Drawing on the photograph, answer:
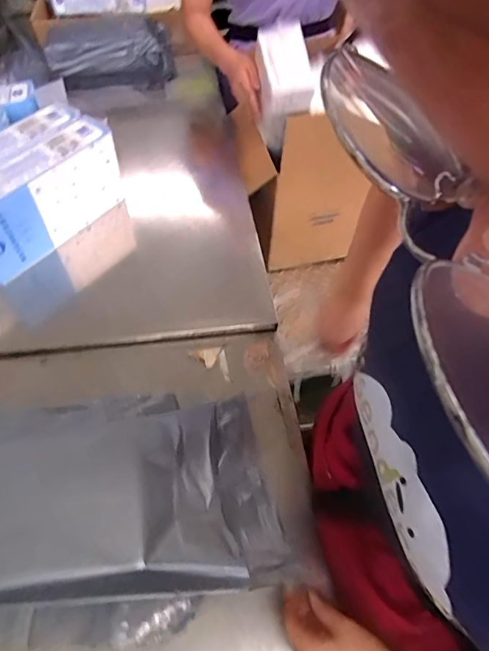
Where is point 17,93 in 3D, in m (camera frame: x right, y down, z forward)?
(-0.468, -0.480, 0.813)

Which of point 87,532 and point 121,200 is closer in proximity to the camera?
point 87,532

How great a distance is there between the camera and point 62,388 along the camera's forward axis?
0.632 m

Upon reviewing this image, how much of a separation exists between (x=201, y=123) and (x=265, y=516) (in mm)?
1109

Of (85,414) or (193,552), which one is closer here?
(193,552)

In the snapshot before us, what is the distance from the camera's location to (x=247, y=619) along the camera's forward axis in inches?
21.11

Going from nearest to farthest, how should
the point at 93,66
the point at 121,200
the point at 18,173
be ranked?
1. the point at 18,173
2. the point at 121,200
3. the point at 93,66

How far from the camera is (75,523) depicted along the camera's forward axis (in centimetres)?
45.6

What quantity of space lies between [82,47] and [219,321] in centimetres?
91.5

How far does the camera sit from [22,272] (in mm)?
763

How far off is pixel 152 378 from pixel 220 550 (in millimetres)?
279

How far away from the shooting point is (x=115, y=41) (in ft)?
3.626

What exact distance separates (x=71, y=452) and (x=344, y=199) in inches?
33.74

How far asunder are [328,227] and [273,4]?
521 mm

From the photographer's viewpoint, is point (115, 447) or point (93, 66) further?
point (93, 66)

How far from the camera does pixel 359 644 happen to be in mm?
417

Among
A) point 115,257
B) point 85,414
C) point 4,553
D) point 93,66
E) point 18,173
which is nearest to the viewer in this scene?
point 4,553

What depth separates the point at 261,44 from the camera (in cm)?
83.2

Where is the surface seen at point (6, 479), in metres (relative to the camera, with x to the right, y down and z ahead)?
(-0.261, 0.167, 0.454)

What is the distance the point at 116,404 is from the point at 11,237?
35.3 centimetres

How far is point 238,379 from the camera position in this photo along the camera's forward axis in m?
0.707

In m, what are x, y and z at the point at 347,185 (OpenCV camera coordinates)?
(0.235, -0.336, 1.033)

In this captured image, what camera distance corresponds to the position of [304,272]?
1209 mm
